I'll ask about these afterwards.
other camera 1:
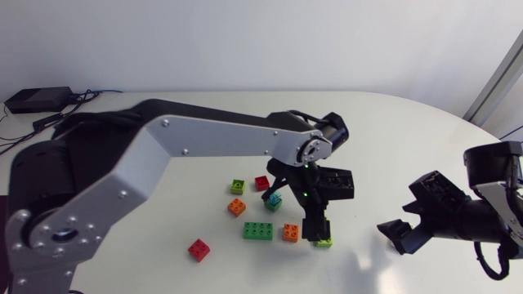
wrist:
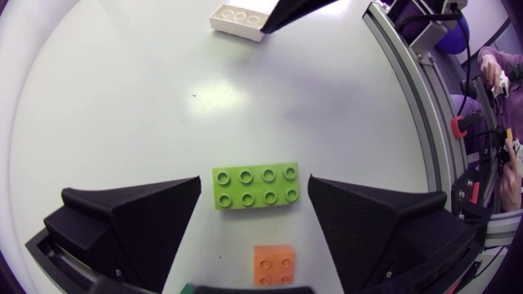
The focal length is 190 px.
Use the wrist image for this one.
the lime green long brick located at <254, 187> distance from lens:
13 cm
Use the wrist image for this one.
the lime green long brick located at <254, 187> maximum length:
6 cm
